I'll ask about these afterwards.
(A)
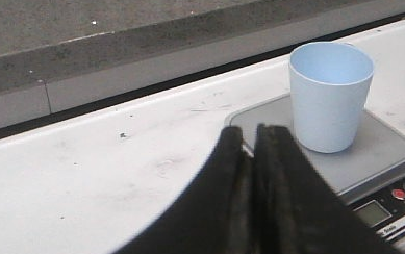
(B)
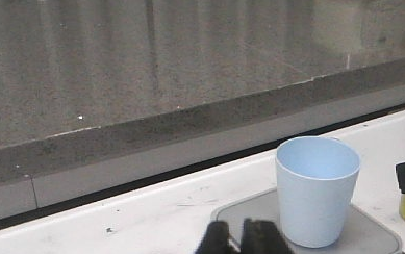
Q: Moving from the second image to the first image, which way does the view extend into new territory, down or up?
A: Down
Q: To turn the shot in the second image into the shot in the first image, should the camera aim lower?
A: Yes
